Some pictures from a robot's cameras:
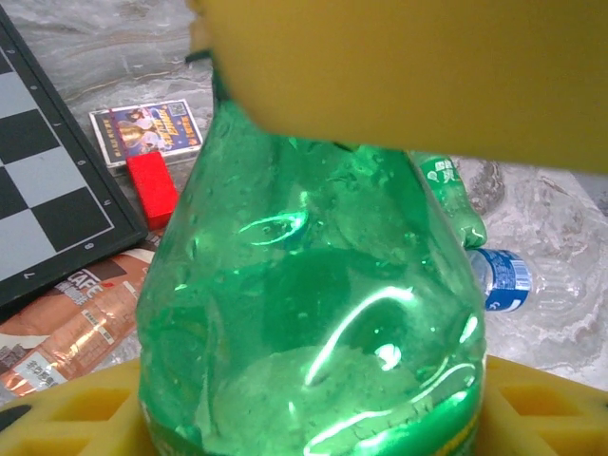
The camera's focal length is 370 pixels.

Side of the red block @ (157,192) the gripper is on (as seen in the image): right
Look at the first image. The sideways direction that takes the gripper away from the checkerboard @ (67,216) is right.
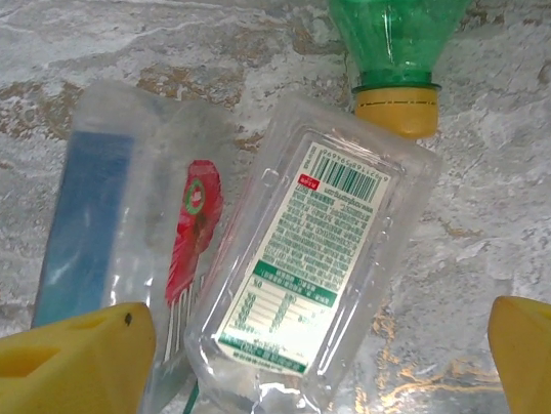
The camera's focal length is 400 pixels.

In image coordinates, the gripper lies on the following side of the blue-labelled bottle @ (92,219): right.
